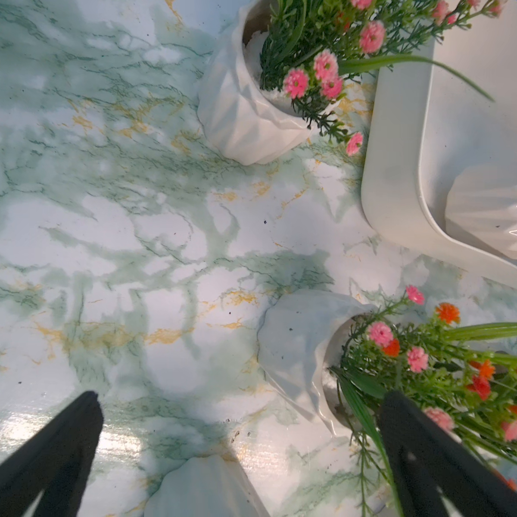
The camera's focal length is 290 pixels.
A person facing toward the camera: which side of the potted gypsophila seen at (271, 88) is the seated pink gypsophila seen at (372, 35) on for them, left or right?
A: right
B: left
B: left
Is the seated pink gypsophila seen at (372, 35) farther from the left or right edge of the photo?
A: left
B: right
A: left
